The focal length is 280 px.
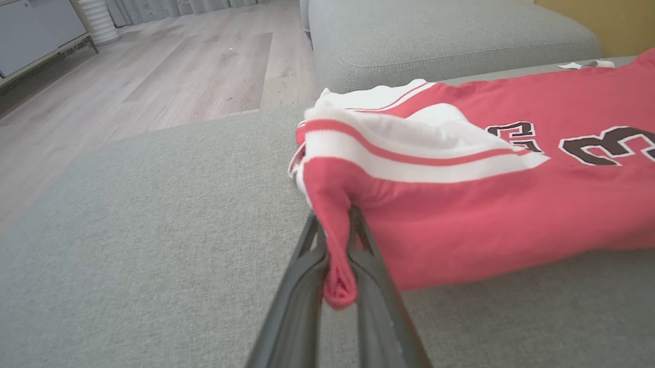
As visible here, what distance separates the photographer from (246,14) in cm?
273.6

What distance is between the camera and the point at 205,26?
2.547 meters

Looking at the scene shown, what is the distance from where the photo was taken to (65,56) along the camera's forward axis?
92.53 inches

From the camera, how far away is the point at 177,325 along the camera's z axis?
0.154 meters

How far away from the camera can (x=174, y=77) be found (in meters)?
1.615

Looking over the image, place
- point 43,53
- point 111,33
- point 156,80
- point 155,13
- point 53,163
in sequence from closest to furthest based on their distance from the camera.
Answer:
1. point 53,163
2. point 156,80
3. point 43,53
4. point 111,33
5. point 155,13

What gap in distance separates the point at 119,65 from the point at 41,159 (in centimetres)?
114.2

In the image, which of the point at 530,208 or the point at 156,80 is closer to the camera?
the point at 530,208

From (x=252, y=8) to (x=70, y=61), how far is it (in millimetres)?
1675

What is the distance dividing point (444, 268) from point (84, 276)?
0.230 meters

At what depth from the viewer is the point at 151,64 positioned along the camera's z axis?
1.859 metres

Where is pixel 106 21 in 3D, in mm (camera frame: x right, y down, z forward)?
(-1954, -1444, 2482)

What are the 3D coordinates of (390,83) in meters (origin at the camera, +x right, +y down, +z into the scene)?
(0.117, -0.185, 0.522)

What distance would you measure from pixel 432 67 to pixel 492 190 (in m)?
0.450

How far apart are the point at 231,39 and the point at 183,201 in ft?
7.244

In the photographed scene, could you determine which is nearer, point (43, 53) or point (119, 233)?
point (119, 233)

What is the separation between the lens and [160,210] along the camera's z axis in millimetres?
228

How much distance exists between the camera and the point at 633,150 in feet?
0.609

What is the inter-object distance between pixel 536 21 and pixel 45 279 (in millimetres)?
821

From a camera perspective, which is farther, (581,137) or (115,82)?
(115,82)

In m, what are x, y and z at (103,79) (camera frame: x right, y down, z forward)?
(-1.387, -0.648, 1.752)

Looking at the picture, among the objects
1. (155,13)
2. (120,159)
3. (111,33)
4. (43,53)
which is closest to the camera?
(120,159)

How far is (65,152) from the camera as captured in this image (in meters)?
1.121
